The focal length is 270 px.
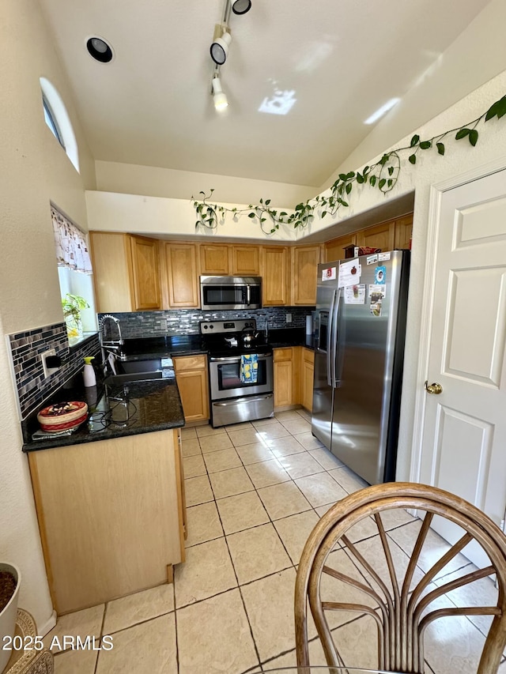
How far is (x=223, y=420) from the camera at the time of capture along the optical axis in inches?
119

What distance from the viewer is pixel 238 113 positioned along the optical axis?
238cm

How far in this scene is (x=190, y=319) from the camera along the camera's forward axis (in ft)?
11.0

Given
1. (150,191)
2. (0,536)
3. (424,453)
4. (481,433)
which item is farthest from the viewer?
(150,191)

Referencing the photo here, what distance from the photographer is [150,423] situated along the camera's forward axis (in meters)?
1.28

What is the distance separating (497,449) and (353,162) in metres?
2.90

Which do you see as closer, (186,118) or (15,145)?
(15,145)

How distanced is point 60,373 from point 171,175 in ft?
8.01

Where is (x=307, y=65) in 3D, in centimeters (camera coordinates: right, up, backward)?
(40, 201, -200)

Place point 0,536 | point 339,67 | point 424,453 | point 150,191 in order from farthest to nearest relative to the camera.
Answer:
point 150,191 > point 339,67 > point 424,453 > point 0,536

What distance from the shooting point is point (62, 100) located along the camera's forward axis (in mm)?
1833

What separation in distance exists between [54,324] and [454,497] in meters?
1.83

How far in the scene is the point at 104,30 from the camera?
1681 mm

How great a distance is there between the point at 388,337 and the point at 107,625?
83.6 inches

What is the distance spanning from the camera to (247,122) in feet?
8.10

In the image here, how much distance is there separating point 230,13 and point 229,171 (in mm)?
1478

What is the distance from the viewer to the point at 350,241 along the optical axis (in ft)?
9.12

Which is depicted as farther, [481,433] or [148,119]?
[148,119]

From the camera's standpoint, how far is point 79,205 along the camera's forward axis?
217 cm

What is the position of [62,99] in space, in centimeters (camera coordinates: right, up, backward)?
(-129, 161, -183)

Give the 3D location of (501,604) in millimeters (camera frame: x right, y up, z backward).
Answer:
(542, -585, -590)

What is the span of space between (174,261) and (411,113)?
8.29ft

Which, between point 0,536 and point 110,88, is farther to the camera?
point 110,88
